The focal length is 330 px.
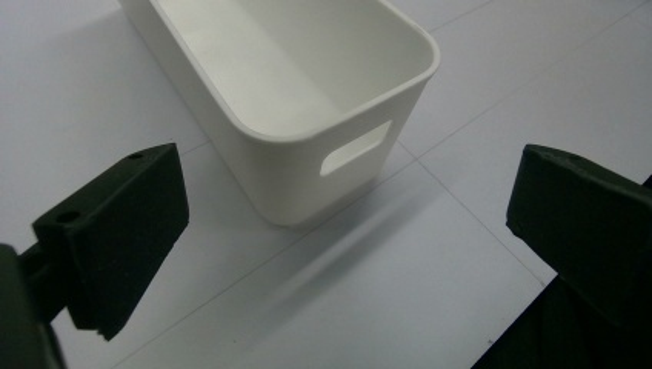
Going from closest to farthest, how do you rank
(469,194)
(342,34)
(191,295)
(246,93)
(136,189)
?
(136,189), (191,295), (342,34), (469,194), (246,93)

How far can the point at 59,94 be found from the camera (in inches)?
9.30

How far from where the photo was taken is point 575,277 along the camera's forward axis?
0.239ft

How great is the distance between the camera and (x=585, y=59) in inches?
11.78

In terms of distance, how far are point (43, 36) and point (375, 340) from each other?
33.4 cm

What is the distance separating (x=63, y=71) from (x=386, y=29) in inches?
9.48

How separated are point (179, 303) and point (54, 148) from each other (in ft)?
0.450

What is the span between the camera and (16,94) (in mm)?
233

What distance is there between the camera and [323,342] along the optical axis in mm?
170

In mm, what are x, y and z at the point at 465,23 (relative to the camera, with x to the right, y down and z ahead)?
(131, -151, 312)

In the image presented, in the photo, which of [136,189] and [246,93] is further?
[246,93]

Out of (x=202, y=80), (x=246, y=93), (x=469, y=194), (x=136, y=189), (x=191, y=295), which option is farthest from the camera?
(x=246, y=93)

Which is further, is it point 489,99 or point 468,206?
point 489,99

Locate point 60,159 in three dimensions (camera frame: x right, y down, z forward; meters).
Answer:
(-0.169, -0.016, 0.211)

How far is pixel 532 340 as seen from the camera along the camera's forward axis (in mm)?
177

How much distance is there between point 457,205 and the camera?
0.216 metres

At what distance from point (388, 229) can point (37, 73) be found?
0.910 ft

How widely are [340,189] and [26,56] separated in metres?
0.264

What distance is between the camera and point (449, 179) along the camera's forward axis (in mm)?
225

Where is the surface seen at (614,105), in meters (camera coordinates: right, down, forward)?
(0.237, -0.065, 0.273)

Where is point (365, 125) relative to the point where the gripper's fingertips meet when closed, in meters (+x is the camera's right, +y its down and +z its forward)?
(0.011, -0.019, 0.028)

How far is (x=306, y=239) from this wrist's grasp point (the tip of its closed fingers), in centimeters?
9.8

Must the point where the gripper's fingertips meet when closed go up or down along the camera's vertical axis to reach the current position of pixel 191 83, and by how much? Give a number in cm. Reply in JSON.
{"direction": "up", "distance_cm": 4.4}

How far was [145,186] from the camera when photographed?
0.241 ft

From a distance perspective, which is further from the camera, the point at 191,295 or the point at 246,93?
the point at 246,93

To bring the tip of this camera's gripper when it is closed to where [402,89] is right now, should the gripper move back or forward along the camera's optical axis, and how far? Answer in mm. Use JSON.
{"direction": "forward", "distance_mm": 22}
